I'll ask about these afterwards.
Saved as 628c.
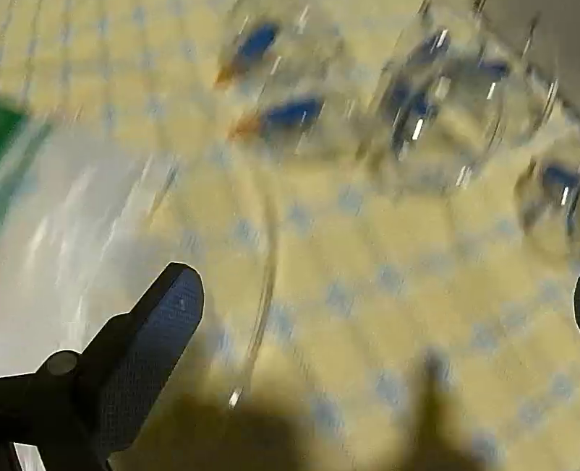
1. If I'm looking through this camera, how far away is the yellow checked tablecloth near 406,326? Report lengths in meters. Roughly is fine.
0.20 meters
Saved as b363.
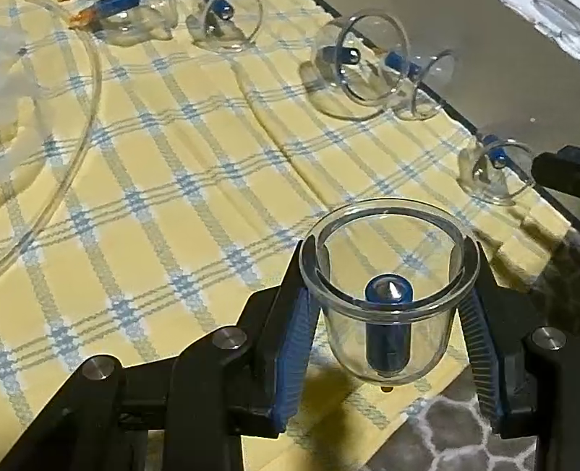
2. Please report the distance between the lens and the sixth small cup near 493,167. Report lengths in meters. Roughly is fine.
0.32 meters
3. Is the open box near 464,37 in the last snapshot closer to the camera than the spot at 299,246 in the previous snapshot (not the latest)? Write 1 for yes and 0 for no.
0
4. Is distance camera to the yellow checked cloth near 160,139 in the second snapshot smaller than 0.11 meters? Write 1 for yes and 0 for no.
0
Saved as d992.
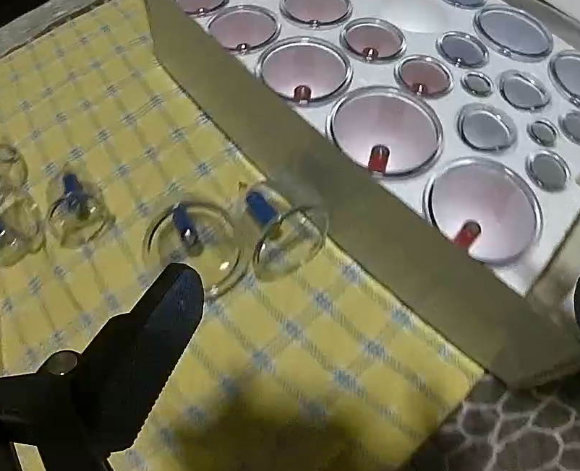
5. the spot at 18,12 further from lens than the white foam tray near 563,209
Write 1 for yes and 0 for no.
1
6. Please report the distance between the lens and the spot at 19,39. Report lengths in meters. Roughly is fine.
0.43 meters
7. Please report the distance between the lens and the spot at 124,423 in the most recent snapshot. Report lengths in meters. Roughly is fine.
0.08 meters
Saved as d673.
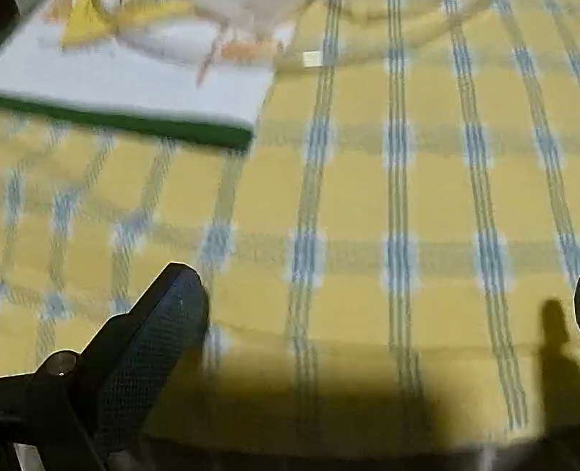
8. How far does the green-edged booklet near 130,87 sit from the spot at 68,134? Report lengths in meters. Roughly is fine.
0.04 meters
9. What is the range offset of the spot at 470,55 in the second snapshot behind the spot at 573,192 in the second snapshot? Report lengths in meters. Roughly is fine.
0.12 meters
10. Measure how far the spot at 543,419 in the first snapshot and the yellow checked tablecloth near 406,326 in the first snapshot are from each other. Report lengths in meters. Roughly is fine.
0.09 meters
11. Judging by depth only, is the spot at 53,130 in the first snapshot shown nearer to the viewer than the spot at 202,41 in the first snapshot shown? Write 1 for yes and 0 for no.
1
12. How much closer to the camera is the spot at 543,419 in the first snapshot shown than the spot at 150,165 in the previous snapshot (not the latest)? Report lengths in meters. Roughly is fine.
0.17 meters
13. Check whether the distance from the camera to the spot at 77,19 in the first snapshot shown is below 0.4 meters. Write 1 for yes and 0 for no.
1
